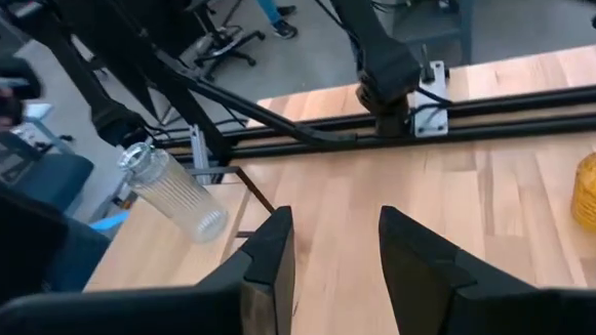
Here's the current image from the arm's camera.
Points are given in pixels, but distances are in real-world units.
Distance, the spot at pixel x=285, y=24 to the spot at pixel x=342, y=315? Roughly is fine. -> 2.8 meters
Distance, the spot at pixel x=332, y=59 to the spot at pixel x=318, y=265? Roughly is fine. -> 2.0 meters
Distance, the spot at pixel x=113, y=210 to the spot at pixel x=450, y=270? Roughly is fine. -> 2.5 meters
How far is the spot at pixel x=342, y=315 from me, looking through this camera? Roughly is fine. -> 0.4 meters
